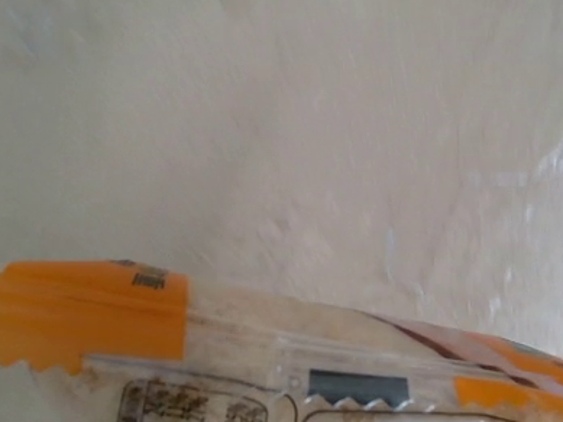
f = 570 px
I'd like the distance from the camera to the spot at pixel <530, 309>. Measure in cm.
It's about 20.3 cm away.
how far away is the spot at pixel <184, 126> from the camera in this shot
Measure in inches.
Roughly 8.7 in from the viewpoint.
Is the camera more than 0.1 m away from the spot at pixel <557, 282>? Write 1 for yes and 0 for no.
1
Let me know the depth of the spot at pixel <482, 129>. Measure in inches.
I'd say 8.1 in.
